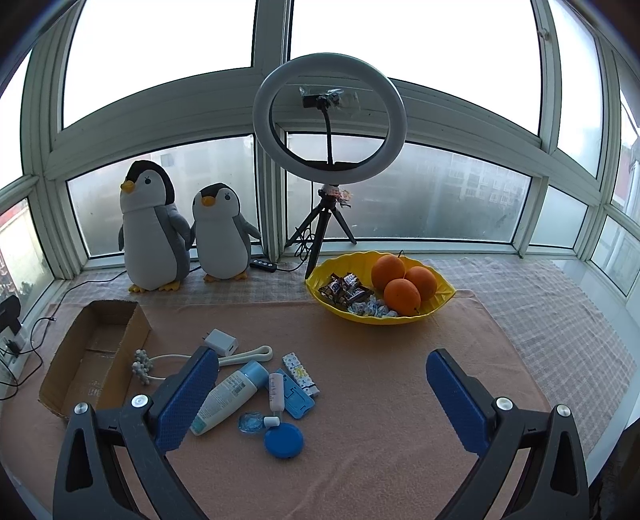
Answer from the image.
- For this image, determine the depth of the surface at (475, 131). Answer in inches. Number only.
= 17.5
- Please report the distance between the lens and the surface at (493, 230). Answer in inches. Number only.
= 28.4
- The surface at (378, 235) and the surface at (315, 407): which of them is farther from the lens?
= surface at (378, 235)
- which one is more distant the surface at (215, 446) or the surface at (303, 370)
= surface at (303, 370)
